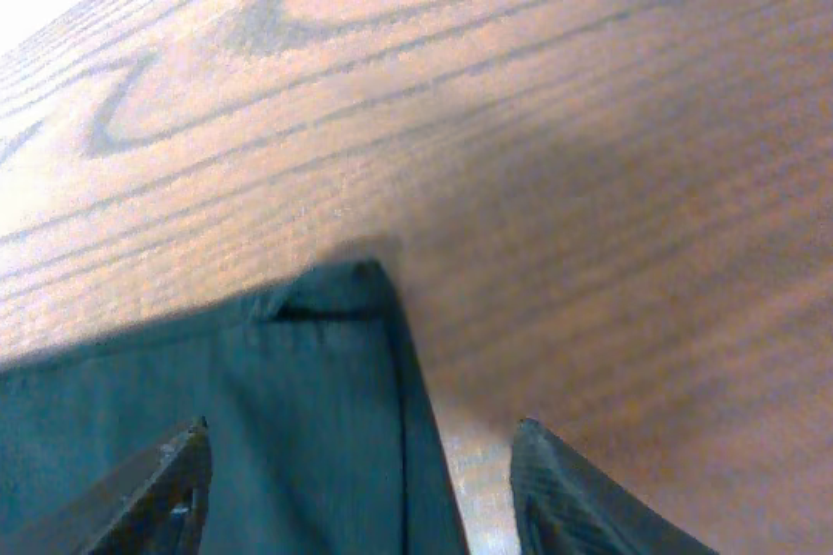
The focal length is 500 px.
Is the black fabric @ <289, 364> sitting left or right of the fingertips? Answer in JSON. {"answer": "left"}
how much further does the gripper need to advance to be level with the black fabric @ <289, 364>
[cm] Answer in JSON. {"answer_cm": 6.6}
